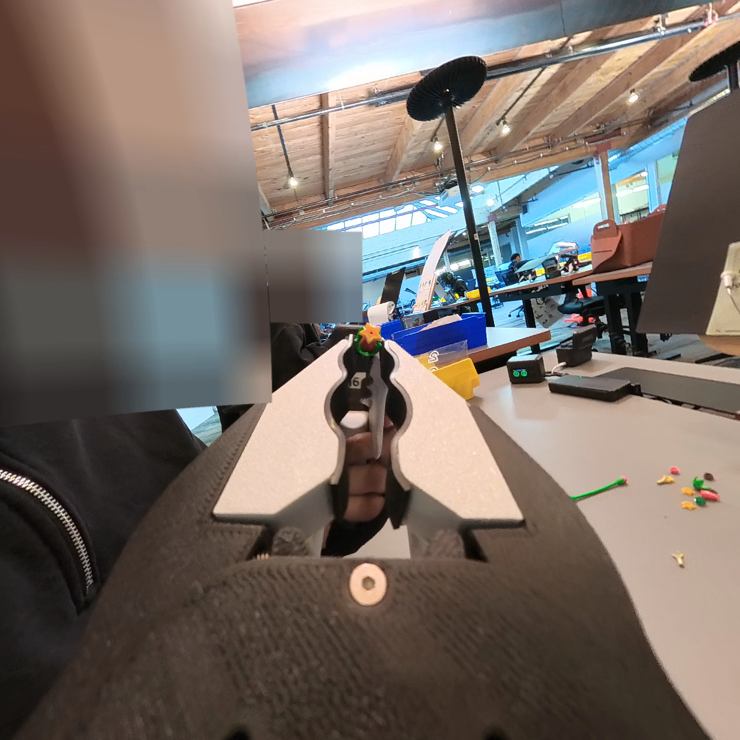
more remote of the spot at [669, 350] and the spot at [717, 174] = The spot at [669, 350]
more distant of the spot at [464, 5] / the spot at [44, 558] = The spot at [464, 5]
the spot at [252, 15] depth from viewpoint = 1.90 metres
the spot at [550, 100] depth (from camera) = 4.86 metres
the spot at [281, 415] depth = 0.09 metres
